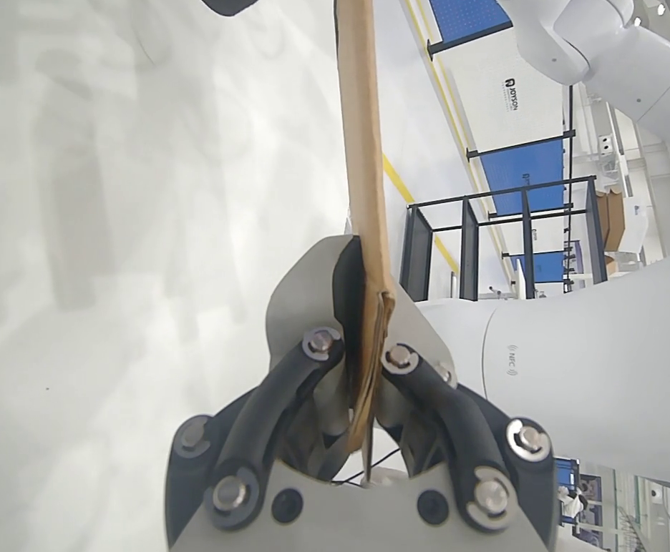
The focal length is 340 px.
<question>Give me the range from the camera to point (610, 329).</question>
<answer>The depth is 33.8 centimeters.</answer>
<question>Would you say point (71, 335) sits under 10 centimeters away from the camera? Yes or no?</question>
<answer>no</answer>
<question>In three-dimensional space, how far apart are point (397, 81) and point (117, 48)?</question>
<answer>Around 241.0 centimeters, point to point.</answer>
